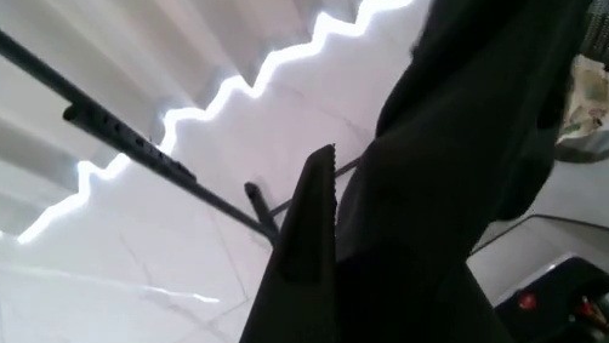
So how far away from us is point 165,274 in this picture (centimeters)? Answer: It's 121.9 cm away.
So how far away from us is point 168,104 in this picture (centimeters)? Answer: It's 147.3 cm away.
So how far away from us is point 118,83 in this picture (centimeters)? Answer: It's 135.1 cm away.
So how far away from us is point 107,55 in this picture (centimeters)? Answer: It's 123.1 cm away.
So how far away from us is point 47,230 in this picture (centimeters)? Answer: It's 140.2 cm away.
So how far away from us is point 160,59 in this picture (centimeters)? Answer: It's 131.8 cm away.
